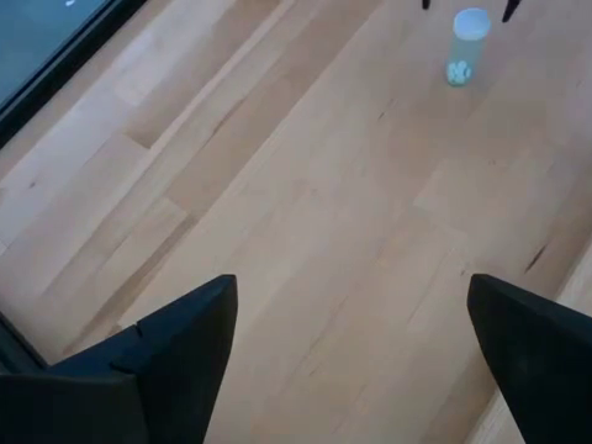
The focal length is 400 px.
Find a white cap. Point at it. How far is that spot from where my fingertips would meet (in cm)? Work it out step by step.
Where the fingertips would meet: at (350, 295), depth: about 11.0 cm
White cap: at (472, 22), depth: about 30.1 cm
Ahead = object depth - fingertip depth = 30.1 - 11.0 = 19.1 cm
Right of the fingertips: about 11.1 cm
Down from the fingertips: about -17.3 cm
Total distance = sqrt(ahead^2 + right^2 + down^2) = sqrt(19.1^2 + 11.1^2 + (-17.3)^2) = 28.1 cm
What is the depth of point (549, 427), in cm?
7.3
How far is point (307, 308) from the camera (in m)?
0.31
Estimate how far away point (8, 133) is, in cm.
41.5
